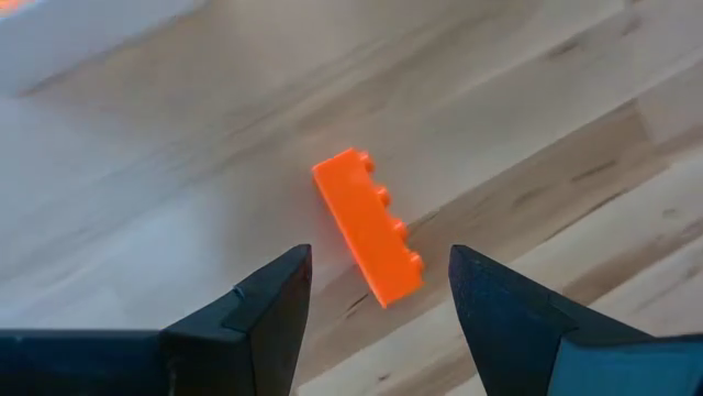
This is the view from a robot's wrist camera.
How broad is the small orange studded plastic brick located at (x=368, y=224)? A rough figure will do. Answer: approximately 2 centimeters
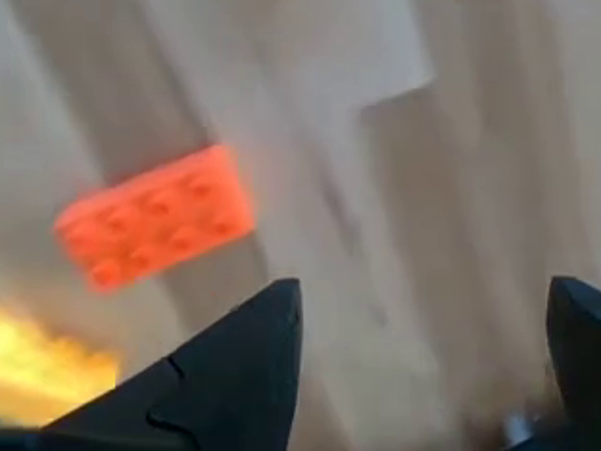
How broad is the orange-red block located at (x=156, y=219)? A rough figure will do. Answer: approximately 4 centimeters
